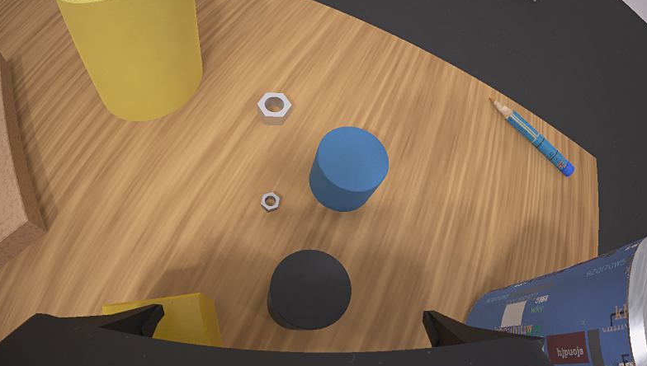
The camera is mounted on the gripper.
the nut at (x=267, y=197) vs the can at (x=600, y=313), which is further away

the nut

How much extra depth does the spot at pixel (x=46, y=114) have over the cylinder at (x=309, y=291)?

around 7 cm

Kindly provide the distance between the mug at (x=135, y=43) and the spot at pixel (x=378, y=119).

around 16 cm

